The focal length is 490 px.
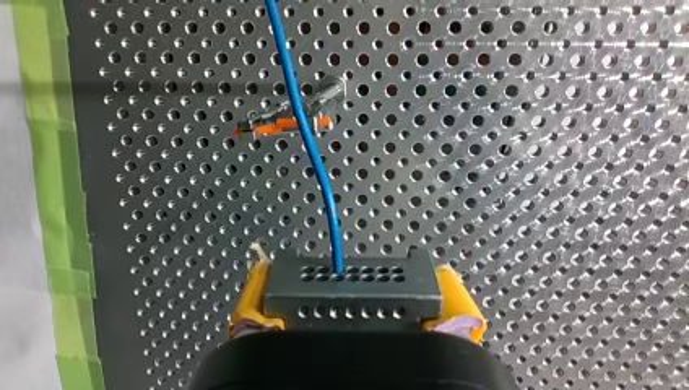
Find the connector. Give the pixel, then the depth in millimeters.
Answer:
(353, 288), 119 millimeters

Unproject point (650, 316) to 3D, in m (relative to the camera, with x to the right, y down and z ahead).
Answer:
(0.230, 0.081, 0.371)

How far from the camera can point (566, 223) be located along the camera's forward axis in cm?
35.6

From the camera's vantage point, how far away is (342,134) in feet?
1.158

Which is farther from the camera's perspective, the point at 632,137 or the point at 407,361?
the point at 632,137

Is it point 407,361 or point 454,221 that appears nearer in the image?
point 407,361

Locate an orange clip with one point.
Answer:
(288, 124)

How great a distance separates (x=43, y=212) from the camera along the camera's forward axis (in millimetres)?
403

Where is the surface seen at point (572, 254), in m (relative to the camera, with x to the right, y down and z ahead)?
(0.167, 0.034, 0.362)

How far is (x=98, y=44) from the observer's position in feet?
1.164

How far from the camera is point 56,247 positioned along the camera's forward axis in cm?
41.2

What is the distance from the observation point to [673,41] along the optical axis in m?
0.309

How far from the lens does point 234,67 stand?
13.64 inches

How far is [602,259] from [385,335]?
328 millimetres

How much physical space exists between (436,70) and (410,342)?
27.5 cm

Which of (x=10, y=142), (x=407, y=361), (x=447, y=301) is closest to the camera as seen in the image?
(x=407, y=361)

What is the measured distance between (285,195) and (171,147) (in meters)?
0.093

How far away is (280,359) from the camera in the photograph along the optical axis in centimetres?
8.4

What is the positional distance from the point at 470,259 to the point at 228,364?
31.0 centimetres
